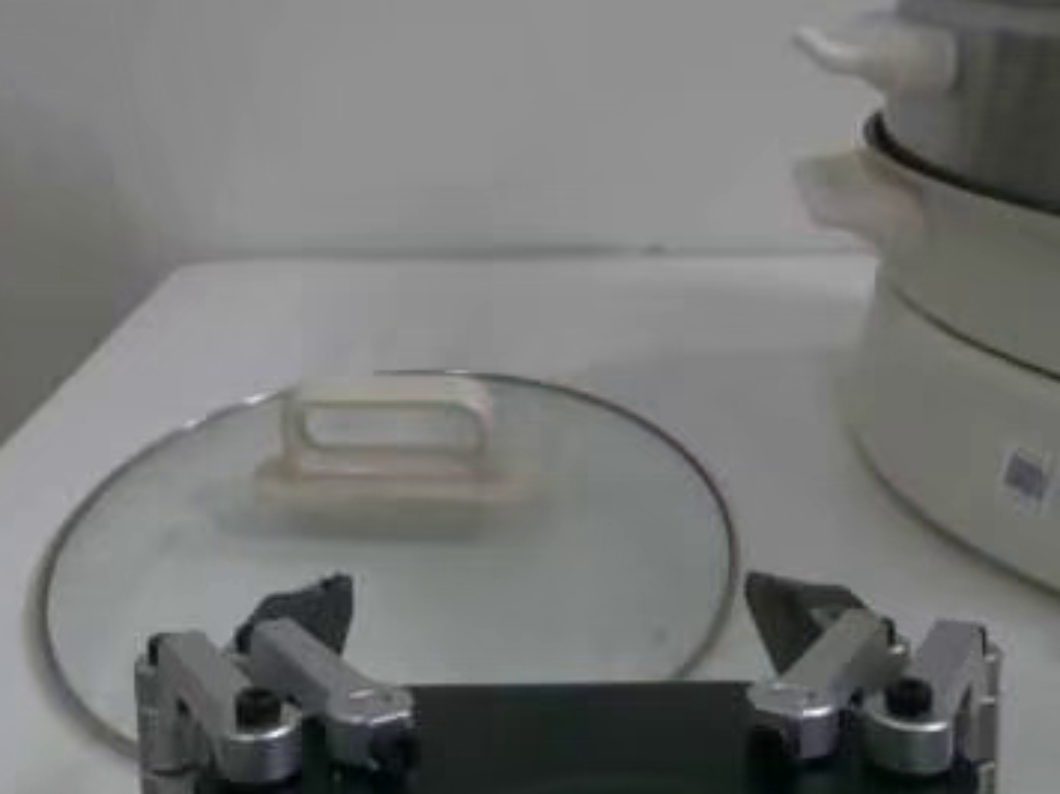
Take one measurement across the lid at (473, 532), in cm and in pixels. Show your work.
True span ≈ 28.5 cm
Edges: (41, 586), (723, 501)
Span in pixels = √((723 - 41)² + (586 - 501)²) = 687 px
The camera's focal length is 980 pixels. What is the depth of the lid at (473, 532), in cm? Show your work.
Distance from the camera = focal length · true span / span in pixels = 980 · 28.5 / 687 = 40.7 cm
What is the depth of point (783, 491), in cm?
44.2
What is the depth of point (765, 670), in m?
0.341
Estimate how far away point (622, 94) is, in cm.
68.1
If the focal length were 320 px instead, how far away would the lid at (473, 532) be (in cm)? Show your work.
Distance from the camera = focal length · true span / span in pixels = 320 · 28.5 / 687 = 13.3 cm
